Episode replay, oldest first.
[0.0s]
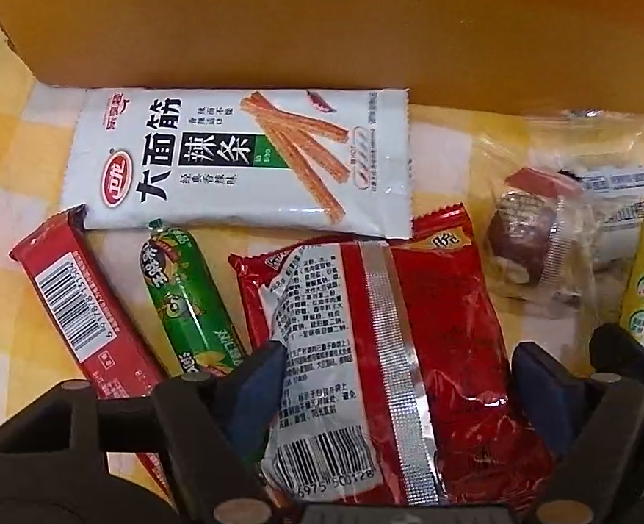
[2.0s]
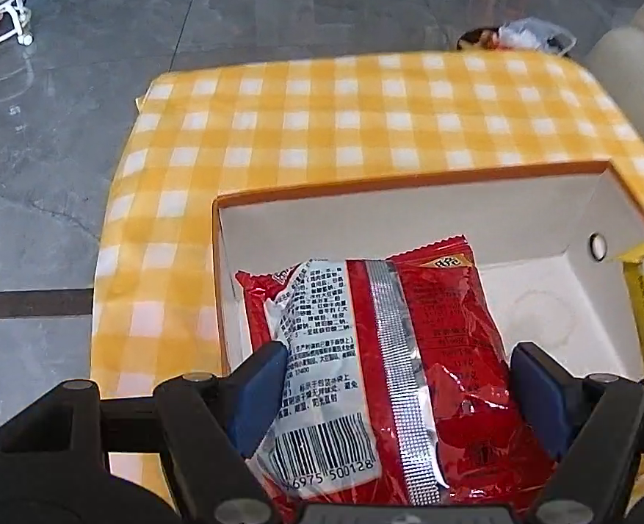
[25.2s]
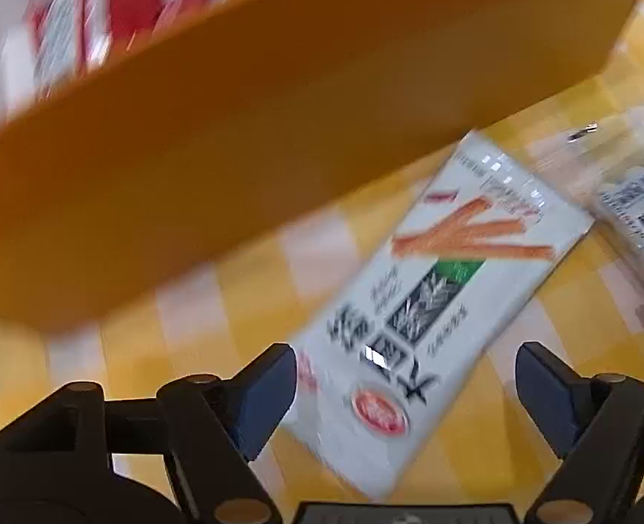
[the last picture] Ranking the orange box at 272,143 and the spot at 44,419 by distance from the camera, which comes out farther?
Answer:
The orange box at 272,143, I'd say.
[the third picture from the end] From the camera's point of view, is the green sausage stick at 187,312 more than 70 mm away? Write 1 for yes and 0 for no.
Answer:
1
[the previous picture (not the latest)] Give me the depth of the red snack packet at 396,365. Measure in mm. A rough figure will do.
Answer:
Roughly 137 mm from the viewpoint.
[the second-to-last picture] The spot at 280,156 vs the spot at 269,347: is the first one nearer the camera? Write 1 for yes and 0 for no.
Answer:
0
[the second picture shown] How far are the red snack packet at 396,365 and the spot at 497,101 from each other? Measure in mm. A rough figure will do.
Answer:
I get 536 mm.
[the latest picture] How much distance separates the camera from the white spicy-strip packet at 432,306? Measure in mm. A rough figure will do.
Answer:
I'd estimate 193 mm.
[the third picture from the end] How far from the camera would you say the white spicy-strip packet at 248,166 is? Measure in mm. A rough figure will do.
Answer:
The white spicy-strip packet at 248,166 sits about 200 mm away.
